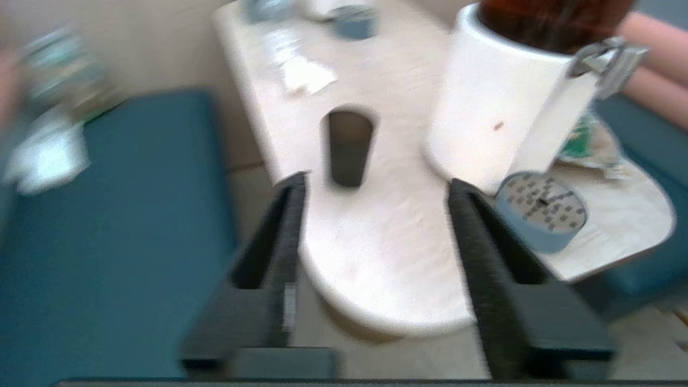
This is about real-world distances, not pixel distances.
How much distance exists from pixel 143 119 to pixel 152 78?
0.650 feet

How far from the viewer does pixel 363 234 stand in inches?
20.52

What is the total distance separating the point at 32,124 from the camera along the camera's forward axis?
1.115 m

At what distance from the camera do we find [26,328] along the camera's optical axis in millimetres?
684

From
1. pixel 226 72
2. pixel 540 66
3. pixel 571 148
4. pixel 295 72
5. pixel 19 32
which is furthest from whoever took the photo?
pixel 226 72

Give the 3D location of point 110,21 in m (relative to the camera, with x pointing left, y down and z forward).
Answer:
(0.741, -0.555, 1.107)

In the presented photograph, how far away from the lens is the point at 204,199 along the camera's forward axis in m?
0.942

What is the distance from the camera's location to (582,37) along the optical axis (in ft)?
1.378

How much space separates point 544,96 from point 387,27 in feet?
2.466

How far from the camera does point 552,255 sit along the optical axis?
0.509m

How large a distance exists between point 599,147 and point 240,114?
1.307 m

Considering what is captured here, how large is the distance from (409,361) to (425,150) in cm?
82.8

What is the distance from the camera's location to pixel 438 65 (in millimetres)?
918

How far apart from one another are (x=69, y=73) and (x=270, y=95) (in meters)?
0.780

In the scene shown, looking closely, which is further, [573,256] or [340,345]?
[340,345]

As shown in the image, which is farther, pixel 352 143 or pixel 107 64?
pixel 107 64

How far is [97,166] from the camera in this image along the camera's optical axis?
101.5 cm

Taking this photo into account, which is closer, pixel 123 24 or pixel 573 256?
pixel 573 256

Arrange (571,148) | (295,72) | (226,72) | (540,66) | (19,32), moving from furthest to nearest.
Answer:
(226,72), (19,32), (295,72), (571,148), (540,66)

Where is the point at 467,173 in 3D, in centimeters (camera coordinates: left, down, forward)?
(-19.8, -3.9, 56.9)

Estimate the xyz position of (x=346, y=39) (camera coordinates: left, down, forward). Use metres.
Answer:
(-0.005, -0.454, 1.012)

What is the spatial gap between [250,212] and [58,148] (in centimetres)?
71.8

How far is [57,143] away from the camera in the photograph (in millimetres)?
1072
